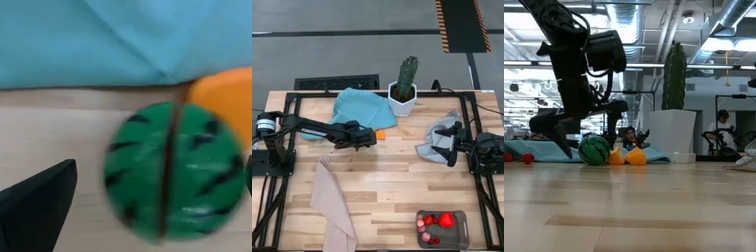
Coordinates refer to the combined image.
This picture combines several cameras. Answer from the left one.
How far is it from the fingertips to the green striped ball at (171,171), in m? 0.023 m from the fingertips.
